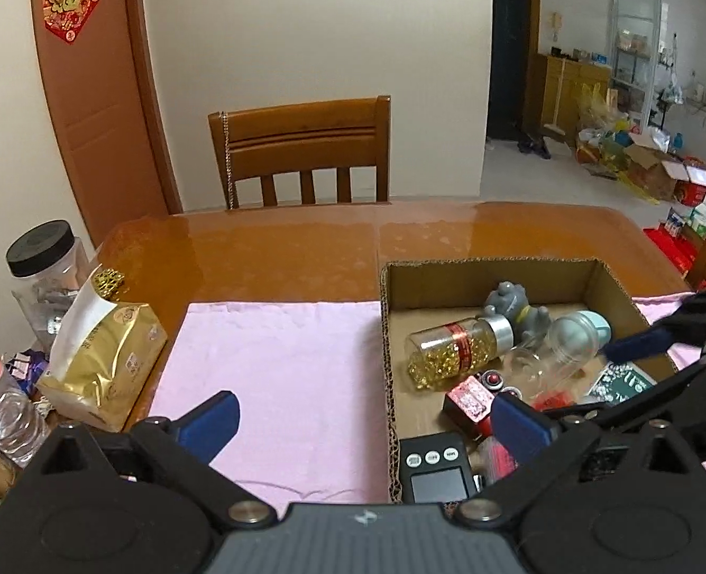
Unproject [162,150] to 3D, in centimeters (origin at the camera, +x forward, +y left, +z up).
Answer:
(191.9, 106.0, 76.4)

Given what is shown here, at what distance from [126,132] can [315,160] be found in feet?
4.596

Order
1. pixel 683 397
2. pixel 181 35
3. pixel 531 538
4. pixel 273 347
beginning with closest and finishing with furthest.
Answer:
pixel 531 538, pixel 683 397, pixel 273 347, pixel 181 35

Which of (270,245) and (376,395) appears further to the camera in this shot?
(270,245)

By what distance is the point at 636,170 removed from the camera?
8.092ft

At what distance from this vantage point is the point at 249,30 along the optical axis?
1.610m

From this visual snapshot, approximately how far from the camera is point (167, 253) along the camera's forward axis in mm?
556

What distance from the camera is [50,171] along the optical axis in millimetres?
1048

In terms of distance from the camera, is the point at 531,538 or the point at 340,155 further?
the point at 340,155

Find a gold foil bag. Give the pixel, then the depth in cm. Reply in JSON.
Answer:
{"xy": [106, 364], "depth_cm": 31.2}

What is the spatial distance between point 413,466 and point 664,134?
3.933 meters

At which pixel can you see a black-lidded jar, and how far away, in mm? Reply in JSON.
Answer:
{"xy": [46, 259], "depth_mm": 325}

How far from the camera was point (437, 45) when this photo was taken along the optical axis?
5.463 feet

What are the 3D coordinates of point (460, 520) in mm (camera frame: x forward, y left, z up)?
(57, -18, -40)

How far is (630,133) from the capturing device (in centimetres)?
255.0

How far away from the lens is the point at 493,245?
0.531 m

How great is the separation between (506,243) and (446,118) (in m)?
1.632

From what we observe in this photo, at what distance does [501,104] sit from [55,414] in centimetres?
402.5

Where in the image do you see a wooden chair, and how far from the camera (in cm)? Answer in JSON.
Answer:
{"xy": [305, 152], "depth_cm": 80.5}

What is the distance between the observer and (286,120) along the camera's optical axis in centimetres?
77.7
